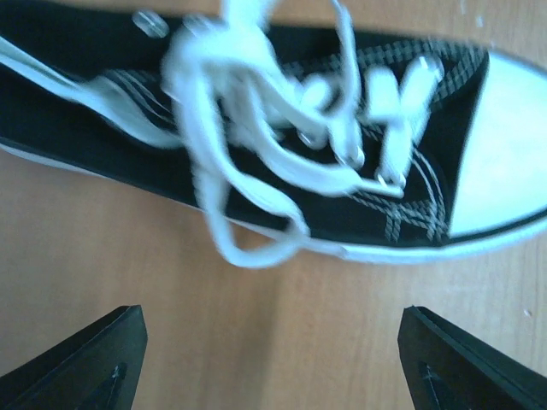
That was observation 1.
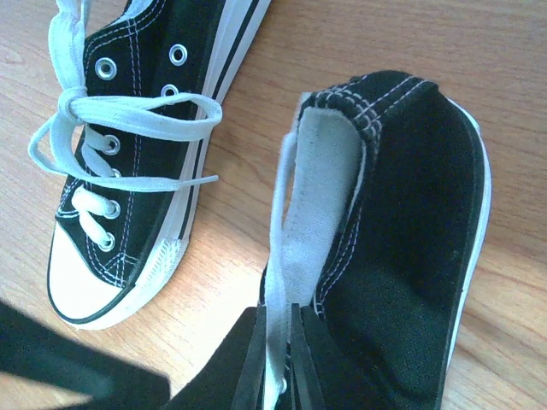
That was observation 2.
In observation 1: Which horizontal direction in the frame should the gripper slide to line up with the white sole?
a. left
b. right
b. right
